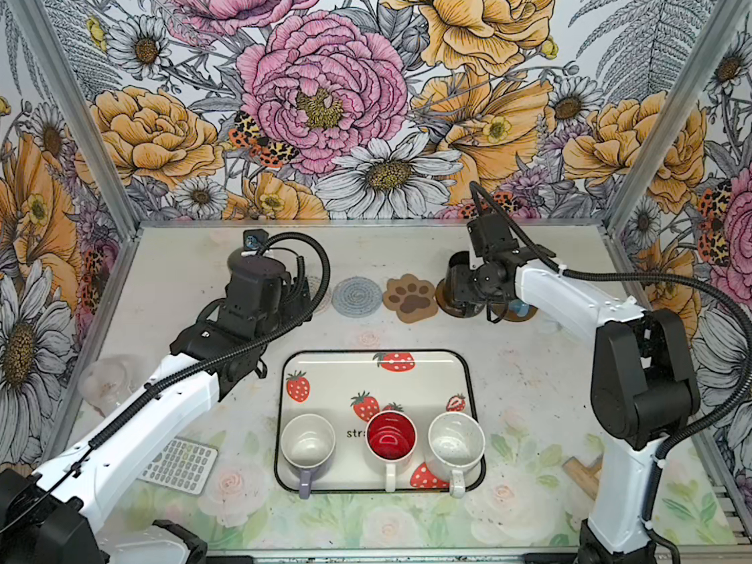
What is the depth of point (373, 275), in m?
1.150
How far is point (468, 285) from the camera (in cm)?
91.2
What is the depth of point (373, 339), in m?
1.036
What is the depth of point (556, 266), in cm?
68.6
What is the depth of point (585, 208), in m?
1.274
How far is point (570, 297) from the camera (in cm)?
62.7
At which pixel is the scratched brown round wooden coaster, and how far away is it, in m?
(440, 296), 1.085 m
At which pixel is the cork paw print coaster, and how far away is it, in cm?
(414, 299), 109.8 cm
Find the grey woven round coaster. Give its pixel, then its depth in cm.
(357, 296), 110.2 cm
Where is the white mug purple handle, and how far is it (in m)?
(309, 440), 0.879 m
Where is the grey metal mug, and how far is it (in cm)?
(239, 261), 102.8 cm
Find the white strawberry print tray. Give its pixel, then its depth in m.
(348, 387), 0.957 m
